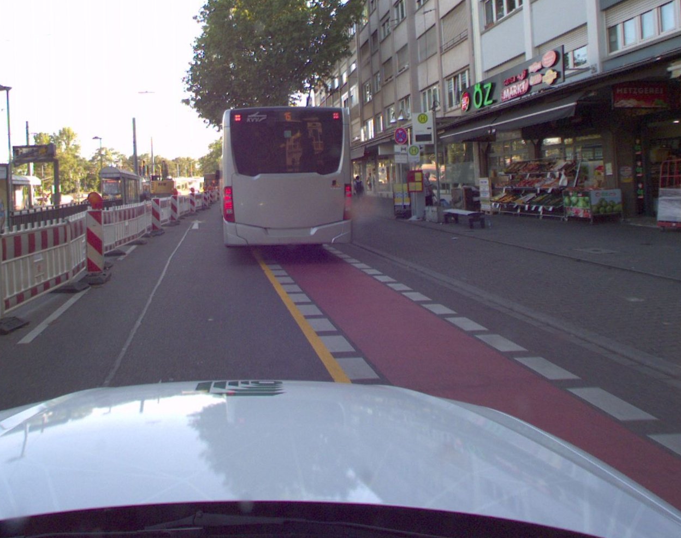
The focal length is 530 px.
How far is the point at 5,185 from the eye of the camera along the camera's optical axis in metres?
12.9

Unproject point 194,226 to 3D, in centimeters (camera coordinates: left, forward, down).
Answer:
(550, 1920, -149)

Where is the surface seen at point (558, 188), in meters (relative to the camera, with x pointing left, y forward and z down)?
(-6.03, 16.60, -2.38)

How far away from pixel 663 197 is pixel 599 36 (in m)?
4.77

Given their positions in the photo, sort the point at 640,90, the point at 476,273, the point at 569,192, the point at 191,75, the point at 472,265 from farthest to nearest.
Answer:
the point at 191,75, the point at 569,192, the point at 640,90, the point at 472,265, the point at 476,273

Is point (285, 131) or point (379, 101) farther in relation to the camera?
point (379, 101)

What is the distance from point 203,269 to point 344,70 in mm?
40565

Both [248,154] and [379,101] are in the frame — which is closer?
[248,154]

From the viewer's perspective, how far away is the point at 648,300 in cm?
717

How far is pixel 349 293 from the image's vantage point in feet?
25.3

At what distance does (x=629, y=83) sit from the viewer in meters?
12.6

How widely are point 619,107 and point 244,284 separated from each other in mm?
9551

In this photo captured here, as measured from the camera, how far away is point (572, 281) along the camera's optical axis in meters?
8.46

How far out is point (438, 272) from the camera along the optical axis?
9.46 metres

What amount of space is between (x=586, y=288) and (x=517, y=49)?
46.2 ft

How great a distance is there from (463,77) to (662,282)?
59.4 feet

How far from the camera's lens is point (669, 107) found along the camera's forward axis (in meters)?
13.5

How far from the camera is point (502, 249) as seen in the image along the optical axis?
11838 mm

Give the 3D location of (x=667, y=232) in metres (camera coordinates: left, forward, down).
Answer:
(-6.65, 12.80, -0.89)

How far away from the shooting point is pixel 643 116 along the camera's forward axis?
14.9 metres

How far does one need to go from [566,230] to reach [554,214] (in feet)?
8.98

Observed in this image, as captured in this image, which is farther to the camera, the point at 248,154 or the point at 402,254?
the point at 402,254

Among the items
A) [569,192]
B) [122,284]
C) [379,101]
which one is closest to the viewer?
[122,284]
